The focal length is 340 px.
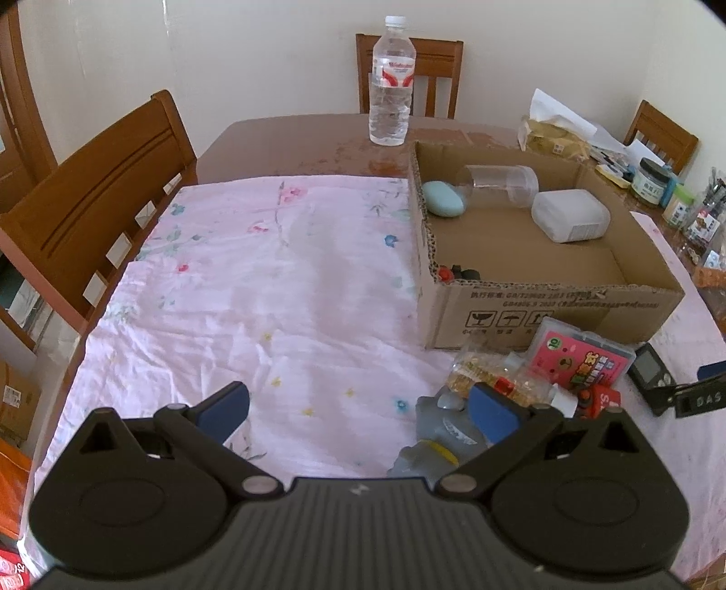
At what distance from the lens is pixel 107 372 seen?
0.771 feet

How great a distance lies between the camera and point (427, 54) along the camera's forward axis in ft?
3.090

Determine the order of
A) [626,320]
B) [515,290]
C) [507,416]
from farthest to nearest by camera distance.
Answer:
[626,320], [515,290], [507,416]

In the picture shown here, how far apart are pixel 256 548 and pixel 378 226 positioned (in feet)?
1.125

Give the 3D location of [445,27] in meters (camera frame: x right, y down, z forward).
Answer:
(0.313, -1.011, 0.889)

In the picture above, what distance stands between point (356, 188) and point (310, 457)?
31.9cm

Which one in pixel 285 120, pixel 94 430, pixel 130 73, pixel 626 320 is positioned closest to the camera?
pixel 94 430

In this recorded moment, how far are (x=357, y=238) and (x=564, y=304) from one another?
0.212m

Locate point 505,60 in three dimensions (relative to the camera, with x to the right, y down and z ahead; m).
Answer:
(0.563, -0.949, 0.964)

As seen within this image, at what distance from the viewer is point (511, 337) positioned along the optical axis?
0.243m

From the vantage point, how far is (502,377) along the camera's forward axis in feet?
0.665

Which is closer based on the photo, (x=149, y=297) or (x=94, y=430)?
(x=94, y=430)

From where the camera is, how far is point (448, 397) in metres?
0.198

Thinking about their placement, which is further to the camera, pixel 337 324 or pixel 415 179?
pixel 415 179

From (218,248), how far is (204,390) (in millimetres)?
168

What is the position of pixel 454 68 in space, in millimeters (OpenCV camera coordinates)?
(343, -861, 971)

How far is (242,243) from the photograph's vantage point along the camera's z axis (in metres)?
0.340

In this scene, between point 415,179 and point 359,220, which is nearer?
point 415,179

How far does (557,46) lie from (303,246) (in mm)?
1398

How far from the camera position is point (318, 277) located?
307 millimetres

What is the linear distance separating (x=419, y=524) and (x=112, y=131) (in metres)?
0.576

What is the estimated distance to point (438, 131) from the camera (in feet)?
1.847

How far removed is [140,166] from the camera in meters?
0.423
